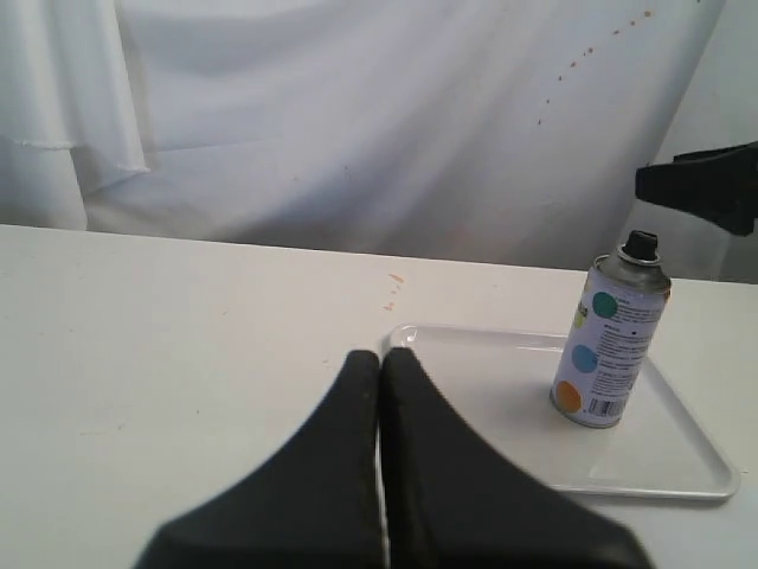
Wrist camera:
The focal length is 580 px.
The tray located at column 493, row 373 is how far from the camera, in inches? About 22.0 in.
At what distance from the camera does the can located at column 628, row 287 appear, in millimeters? About 455 mm.
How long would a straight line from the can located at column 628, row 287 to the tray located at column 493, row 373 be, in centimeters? About 15.9 cm.
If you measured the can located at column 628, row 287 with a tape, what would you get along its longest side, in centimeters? About 17.2 cm.
